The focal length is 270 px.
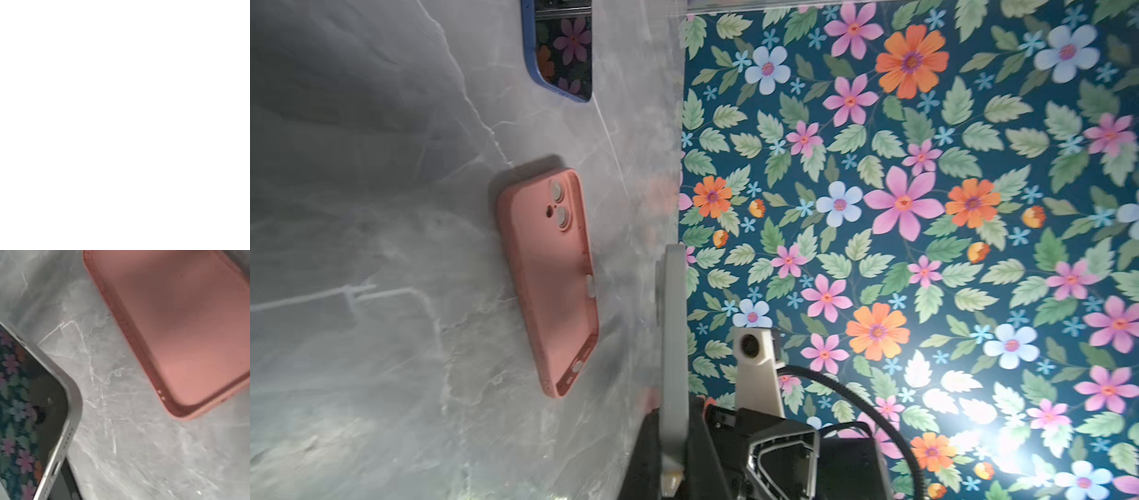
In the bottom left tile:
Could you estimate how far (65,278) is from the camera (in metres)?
0.257

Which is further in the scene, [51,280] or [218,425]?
[51,280]

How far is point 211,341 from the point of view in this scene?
16.2 cm

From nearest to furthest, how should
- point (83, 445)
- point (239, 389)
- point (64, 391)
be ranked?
1. point (64, 391)
2. point (239, 389)
3. point (83, 445)

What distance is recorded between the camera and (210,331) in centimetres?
16.2

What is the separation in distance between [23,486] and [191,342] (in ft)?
0.383

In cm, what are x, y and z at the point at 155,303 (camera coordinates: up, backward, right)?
(4.3, -18.6, 1.7)

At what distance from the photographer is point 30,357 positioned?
0.115 m

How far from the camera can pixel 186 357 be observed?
0.174m

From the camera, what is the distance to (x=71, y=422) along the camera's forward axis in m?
0.104

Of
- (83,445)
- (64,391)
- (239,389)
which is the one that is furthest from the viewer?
(83,445)

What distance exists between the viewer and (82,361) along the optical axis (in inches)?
9.84

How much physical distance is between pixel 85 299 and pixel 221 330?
0.399 ft

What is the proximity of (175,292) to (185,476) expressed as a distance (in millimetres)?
105

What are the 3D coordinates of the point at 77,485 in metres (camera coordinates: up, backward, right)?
(-0.104, -0.275, -0.048)

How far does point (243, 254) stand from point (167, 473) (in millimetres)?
127

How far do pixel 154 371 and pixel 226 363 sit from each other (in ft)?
0.145

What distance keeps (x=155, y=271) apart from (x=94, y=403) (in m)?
0.113

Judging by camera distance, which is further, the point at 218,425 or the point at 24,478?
the point at 218,425

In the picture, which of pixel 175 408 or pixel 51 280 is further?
pixel 51 280

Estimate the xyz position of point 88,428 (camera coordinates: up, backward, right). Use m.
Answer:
(-0.046, -0.253, -0.034)

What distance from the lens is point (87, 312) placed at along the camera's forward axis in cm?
23.7

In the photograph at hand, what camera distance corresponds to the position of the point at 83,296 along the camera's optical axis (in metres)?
0.241
